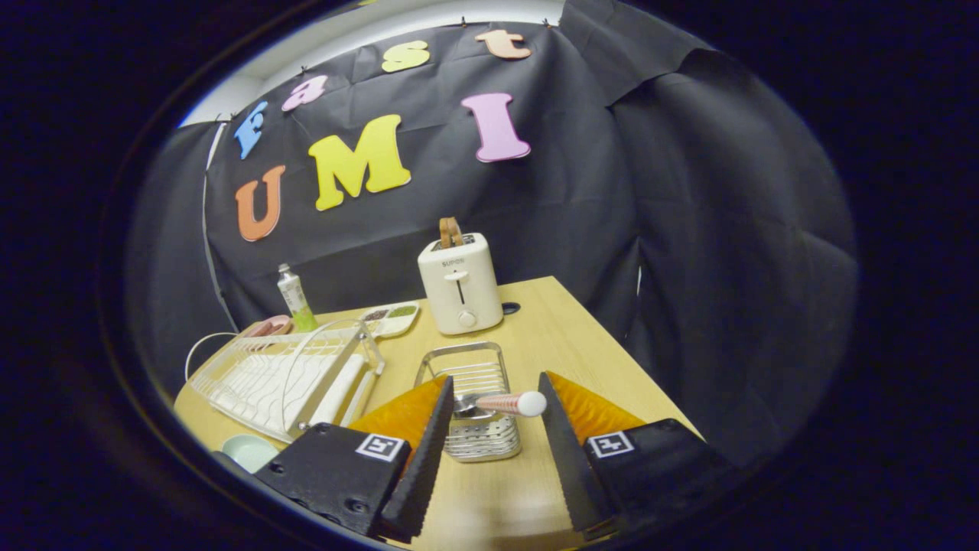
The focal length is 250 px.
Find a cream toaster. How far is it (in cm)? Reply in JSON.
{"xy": [453, 266], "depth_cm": 37.4}
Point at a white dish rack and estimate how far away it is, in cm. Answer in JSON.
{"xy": [321, 383], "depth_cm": 18.9}
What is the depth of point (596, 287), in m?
0.773
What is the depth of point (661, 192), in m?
0.534
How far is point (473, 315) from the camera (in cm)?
39.6
